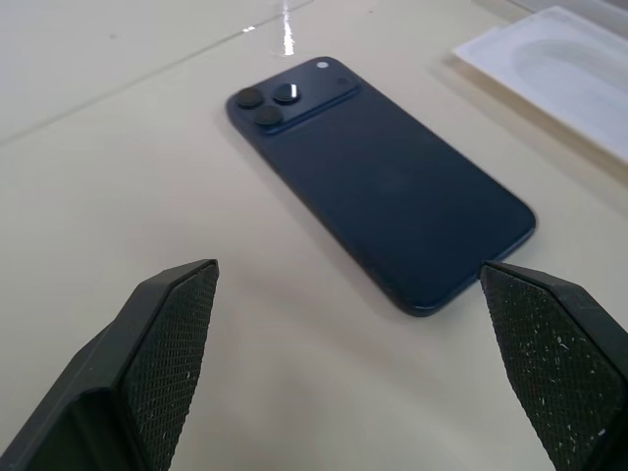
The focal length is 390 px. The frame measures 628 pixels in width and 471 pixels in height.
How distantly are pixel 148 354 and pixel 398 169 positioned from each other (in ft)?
0.477

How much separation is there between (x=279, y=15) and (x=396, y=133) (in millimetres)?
162

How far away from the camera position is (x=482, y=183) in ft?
0.574

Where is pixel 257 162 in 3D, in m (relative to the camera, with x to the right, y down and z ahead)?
(-0.029, -0.039, 0.204)

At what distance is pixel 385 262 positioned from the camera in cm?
15.3

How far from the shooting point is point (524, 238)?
16.0 cm

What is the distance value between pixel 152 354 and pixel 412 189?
13.7 centimetres

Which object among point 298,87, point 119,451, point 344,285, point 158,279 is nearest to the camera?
point 119,451

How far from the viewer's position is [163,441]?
67 millimetres

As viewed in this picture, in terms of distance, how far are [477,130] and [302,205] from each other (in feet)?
0.341

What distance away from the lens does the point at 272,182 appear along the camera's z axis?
195mm

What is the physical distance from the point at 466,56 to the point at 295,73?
109mm

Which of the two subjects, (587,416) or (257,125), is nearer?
(587,416)

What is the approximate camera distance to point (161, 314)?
6.8 cm

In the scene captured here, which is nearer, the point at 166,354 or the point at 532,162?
the point at 166,354

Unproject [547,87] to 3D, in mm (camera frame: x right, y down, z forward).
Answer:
(134, -85, 218)

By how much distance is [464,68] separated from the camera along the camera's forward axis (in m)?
0.236

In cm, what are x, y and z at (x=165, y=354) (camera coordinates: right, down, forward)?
(-2.6, 2.1, 6.9)

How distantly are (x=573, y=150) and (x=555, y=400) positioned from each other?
0.169m

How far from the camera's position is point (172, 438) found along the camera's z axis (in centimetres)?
7.1

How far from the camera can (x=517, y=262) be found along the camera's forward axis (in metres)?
0.161

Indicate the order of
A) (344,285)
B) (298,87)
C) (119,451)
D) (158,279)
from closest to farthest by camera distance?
(119,451)
(158,279)
(344,285)
(298,87)

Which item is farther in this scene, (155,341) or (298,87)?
(298,87)
